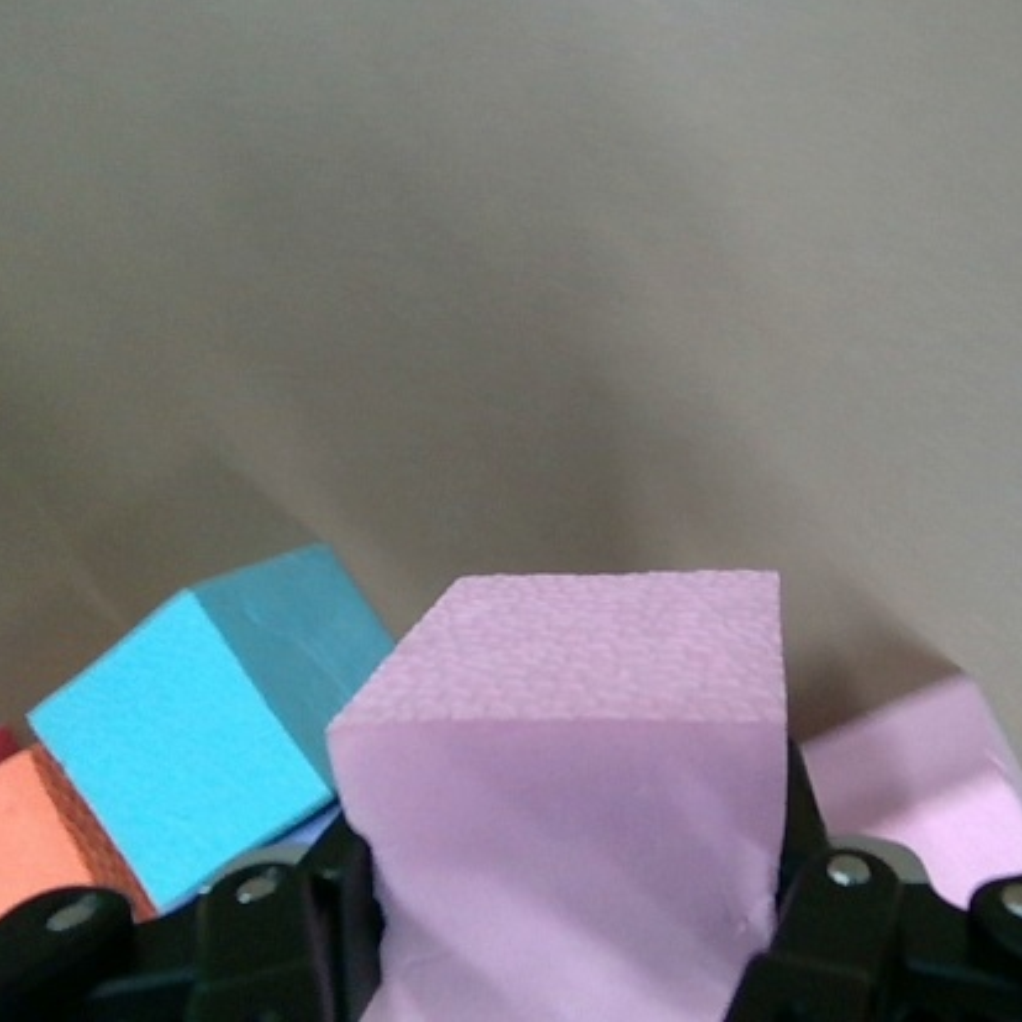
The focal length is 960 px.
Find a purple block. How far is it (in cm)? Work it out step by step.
Location: (559, 761)
Opposite edges: (341, 797), (783, 797)
Apparent size = 783 - 341 = 442 px
True size: about 5.6 cm
Depth = focal length * true size / apparent size = 960 * 5.6 / 442 = 12.2 cm
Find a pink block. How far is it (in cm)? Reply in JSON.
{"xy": [922, 773], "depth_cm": 23.4}
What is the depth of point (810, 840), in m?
0.12
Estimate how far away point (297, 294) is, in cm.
28.0
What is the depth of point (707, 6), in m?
0.25
